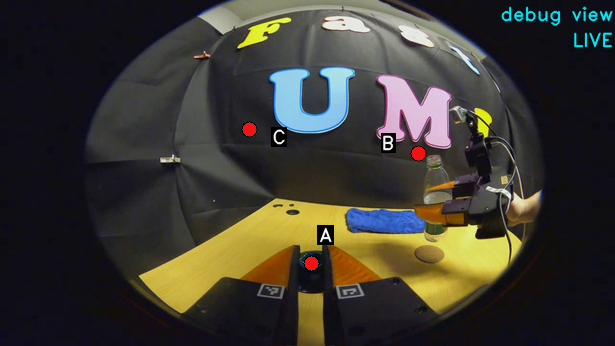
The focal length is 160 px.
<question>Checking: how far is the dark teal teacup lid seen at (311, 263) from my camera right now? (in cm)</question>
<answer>11.1 cm</answer>
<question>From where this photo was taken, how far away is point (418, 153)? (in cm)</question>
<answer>47.8 cm</answer>
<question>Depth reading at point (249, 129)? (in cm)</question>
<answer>60.0 cm</answer>
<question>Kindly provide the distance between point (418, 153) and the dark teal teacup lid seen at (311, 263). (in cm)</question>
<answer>59.6 cm</answer>
